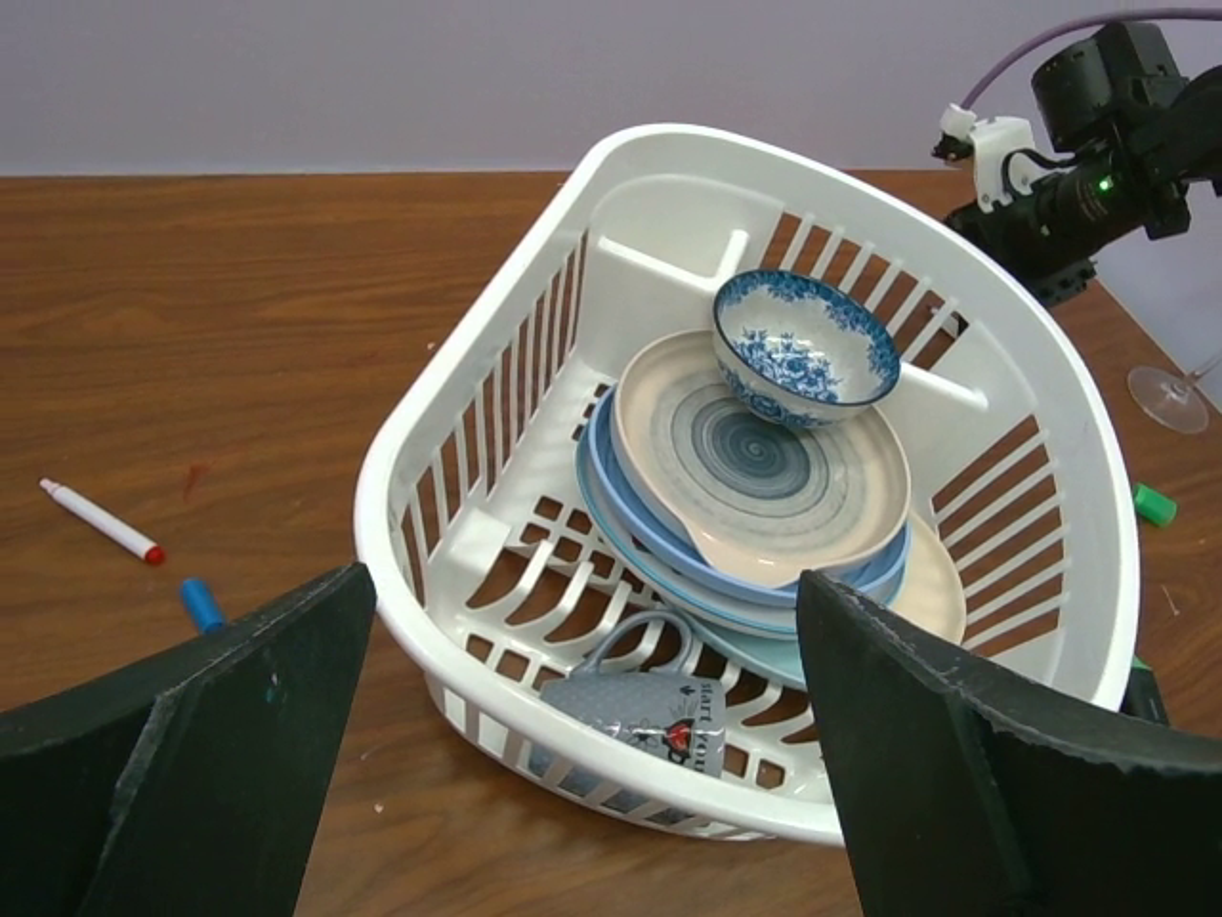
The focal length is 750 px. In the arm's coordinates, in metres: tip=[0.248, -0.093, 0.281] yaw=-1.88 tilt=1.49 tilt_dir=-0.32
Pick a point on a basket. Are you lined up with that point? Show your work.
Basket: at (617, 228)
Spot straight below the gripper: (526, 751)
Offset right in the image: about 0.037 m
Offset up in the image: about 0.341 m
Image right, in the arm's axes = (cos(yaw), sin(yaw)) = (cos(-1.88), sin(-1.88)) = (-0.304, -0.953)
Image up, in the arm's axes = (-sin(yaw), cos(yaw)) = (0.953, -0.304)
Move = offset right * image right + offset up * image up = 0.037 * (-0.304, -0.953) + 0.341 * (0.953, -0.304) = (0.314, -0.139) m
New position = tip + move = (0.248, -0.093) + (0.314, -0.139) = (0.562, -0.232) m
Distance to move = sqrt(0.314^2 + (-0.139)^2) = 0.343 m
Lined up (within 0.02 m)? 0.343 >= 0.02, so no
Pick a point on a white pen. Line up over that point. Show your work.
White pen: at (111, 526)
Spot straight below the gripper: (526, 751)
Offset right in the image: about -0.223 m
Offset up in the image: about 0.146 m
Image right, in the arm's axes = (cos(yaw), sin(yaw)) = (cos(-1.88), sin(-1.88)) = (-0.304, -0.953)
Image up, in the arm's axes = (-sin(yaw), cos(yaw)) = (0.953, -0.304)
Move = offset right * image right + offset up * image up = -0.223 * (-0.304, -0.953) + 0.146 * (0.953, -0.304) = (0.207, 0.168) m
New position = tip + move = (0.248, -0.093) + (0.207, 0.168) = (0.455, 0.075) m
Distance to move = sqrt(0.207^2 + 0.168^2) = 0.267 m
Lined up to begin with (within 0.02 m)? 0.267 >= 0.02, so no
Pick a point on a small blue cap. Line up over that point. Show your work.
Small blue cap: at (197, 597)
Spot straight below the gripper: (526, 751)
Offset right in the image: about -0.167 m
Offset up in the image: about 0.110 m
Image right, in the arm's axes = (cos(yaw), sin(yaw)) = (cos(-1.88), sin(-1.88)) = (-0.304, -0.953)
Image up, in the arm's axes = (-sin(yaw), cos(yaw)) = (0.953, -0.304)
Move = offset right * image right + offset up * image up = -0.167 * (-0.304, -0.953) + 0.110 * (0.953, -0.304) = (0.156, 0.126) m
New position = tip + move = (0.248, -0.093) + (0.156, 0.126) = (0.404, 0.033) m
Distance to move = sqrt(0.156^2 + 0.126^2) = 0.201 m
Lined up to begin with (within 0.02 m)? 0.201 >= 0.02, so no
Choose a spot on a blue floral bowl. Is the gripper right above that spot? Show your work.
Blue floral bowl: at (808, 358)
Spot straight below the gripper: (526, 751)
Offset right in the image: about 0.174 m
Offset up in the image: about 0.286 m
Image right, in the arm's axes = (cos(yaw), sin(yaw)) = (cos(-1.88), sin(-1.88)) = (-0.304, -0.953)
Image up, in the arm's axes = (-sin(yaw), cos(yaw)) = (0.953, -0.304)
Move = offset right * image right + offset up * image up = 0.174 * (-0.304, -0.953) + 0.286 * (0.953, -0.304) = (0.220, -0.253) m
New position = tip + move = (0.248, -0.093) + (0.220, -0.253) = (0.468, -0.346) m
Distance to move = sqrt(0.220^2 + (-0.253)^2) = 0.335 m
Lined up (within 0.02 m)? 0.335 >= 0.02, so no
